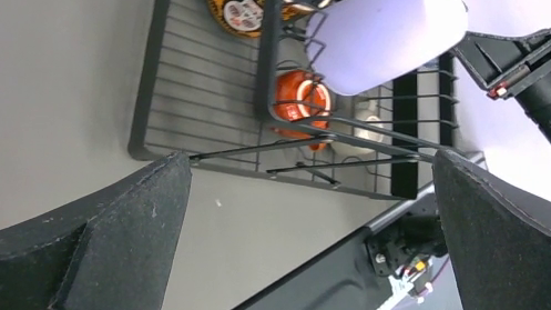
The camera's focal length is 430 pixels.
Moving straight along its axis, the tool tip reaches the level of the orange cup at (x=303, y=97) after 24.3 centimetres.
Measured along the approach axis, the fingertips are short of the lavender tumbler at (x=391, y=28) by 15.1 centimetres.
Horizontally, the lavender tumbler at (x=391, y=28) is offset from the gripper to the right.
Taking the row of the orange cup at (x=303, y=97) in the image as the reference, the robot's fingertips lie below it.
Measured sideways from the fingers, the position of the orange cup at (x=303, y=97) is 0.8 centimetres to the left.
